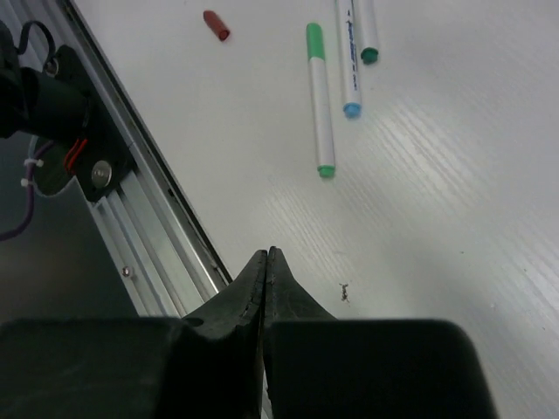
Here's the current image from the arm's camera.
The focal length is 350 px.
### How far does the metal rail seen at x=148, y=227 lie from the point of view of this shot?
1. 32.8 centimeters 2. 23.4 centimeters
1

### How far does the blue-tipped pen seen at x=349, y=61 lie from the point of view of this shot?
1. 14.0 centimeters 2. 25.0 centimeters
2

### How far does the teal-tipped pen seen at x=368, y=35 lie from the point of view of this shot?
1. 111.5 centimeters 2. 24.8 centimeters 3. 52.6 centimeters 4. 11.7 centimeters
2

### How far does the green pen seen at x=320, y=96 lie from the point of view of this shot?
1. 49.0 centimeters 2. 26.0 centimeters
2

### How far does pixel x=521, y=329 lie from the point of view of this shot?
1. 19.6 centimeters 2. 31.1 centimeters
1

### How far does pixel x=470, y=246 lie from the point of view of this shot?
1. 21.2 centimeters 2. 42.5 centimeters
1

